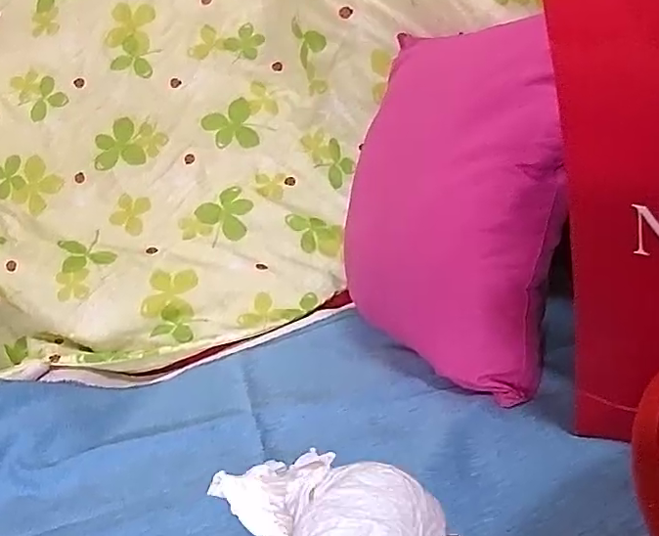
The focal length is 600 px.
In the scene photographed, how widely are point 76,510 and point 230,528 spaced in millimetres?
198

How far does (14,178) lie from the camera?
0.972 m

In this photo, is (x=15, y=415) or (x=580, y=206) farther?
(x=15, y=415)

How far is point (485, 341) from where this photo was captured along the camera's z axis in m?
0.507

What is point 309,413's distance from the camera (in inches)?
22.32

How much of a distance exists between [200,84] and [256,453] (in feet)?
2.356

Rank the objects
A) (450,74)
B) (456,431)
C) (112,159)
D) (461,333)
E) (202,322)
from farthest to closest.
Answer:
(112,159) → (202,322) → (450,74) → (461,333) → (456,431)

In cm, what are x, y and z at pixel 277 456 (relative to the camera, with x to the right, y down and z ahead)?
(-4.7, 16.6, 51.3)

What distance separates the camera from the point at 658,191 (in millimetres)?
307

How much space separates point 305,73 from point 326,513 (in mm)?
946

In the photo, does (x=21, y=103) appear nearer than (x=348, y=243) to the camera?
No

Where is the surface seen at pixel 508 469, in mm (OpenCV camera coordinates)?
(134, 146, 415)

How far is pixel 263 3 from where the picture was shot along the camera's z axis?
3.268ft

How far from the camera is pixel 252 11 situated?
3.277 feet

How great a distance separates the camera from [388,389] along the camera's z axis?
0.574m

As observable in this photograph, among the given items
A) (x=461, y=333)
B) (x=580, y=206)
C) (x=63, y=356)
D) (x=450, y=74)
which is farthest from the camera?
(x=63, y=356)

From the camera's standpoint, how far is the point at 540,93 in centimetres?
46.6

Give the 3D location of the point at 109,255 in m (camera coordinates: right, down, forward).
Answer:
(-0.364, -0.032, 0.960)

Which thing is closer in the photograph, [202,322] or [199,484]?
[199,484]

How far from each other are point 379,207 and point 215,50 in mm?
563

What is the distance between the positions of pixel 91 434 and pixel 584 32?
0.659m

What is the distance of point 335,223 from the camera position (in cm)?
99.0

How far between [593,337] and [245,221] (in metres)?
0.694
